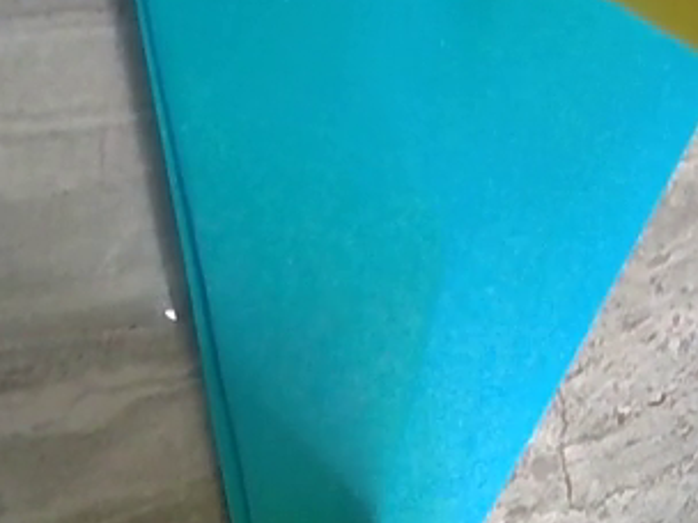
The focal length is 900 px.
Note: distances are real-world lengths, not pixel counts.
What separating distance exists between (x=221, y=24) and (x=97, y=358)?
0.028 metres

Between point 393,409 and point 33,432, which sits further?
point 393,409

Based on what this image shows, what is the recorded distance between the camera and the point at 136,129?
68 mm

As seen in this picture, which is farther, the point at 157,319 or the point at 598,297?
the point at 598,297

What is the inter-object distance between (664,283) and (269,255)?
6.1 centimetres

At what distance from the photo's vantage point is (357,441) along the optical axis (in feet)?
0.291

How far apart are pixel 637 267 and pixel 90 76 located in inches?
2.84

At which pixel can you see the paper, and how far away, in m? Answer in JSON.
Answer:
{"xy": [393, 170], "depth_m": 0.082}

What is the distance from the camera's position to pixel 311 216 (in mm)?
78

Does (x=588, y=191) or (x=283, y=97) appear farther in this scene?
(x=588, y=191)

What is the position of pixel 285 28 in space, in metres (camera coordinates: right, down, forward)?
(-0.005, -0.019, 0.072)

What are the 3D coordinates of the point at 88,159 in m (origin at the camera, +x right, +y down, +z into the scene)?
(-0.019, -0.007, 0.066)

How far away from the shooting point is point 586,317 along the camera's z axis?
0.347 feet

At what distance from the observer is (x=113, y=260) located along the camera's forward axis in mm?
70

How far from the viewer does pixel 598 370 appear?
11.1 cm

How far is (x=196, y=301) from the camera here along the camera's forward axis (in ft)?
0.245

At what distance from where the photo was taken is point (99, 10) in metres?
0.064

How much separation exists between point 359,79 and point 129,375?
0.031m
